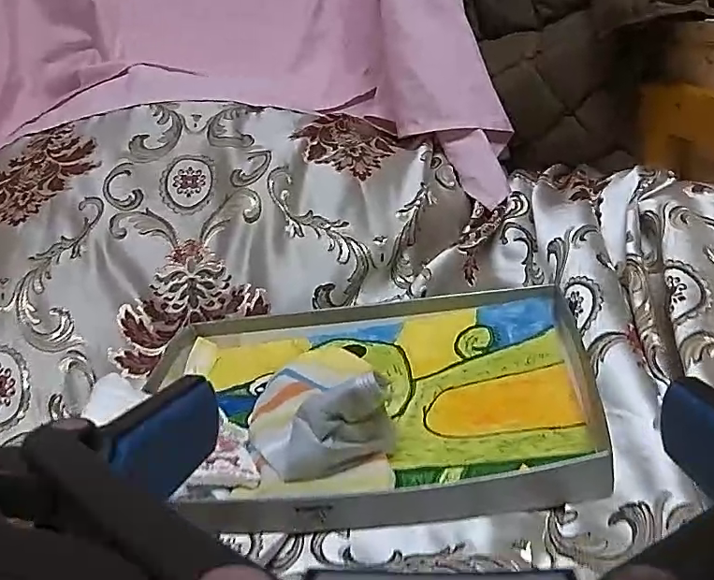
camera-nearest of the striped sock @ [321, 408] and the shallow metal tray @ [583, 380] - The striped sock.
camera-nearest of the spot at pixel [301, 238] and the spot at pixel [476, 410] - The spot at pixel [476, 410].
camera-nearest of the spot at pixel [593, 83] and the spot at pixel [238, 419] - The spot at pixel [238, 419].
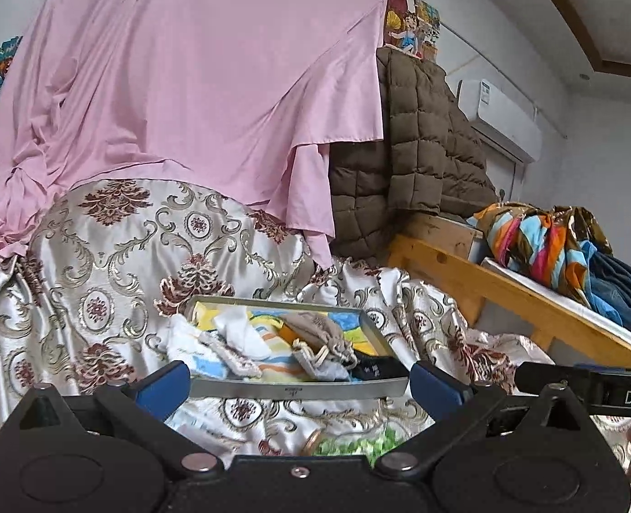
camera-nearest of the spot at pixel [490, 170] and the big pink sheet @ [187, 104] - The big pink sheet @ [187, 104].
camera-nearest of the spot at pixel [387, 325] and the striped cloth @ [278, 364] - The striped cloth @ [278, 364].
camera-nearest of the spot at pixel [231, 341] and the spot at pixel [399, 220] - The spot at pixel [231, 341].
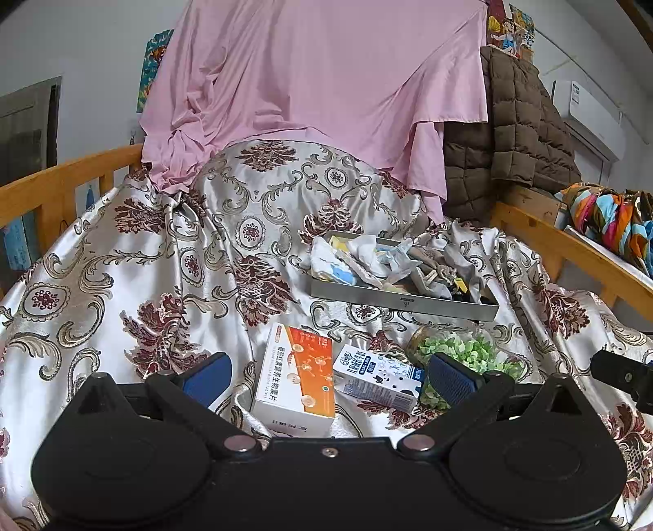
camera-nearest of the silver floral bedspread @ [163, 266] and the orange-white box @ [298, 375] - The orange-white box.
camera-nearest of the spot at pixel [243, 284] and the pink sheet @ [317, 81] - The spot at pixel [243, 284].
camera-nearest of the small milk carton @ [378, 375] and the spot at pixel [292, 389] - The spot at pixel [292, 389].
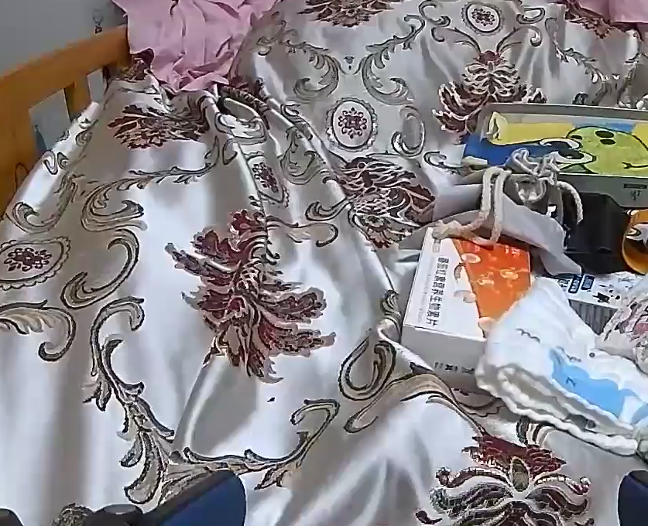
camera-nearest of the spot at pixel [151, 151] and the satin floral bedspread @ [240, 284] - The satin floral bedspread @ [240, 284].
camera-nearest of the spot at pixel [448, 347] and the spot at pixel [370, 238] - The spot at pixel [448, 347].
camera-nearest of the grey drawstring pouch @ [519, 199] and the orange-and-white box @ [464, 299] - The orange-and-white box.
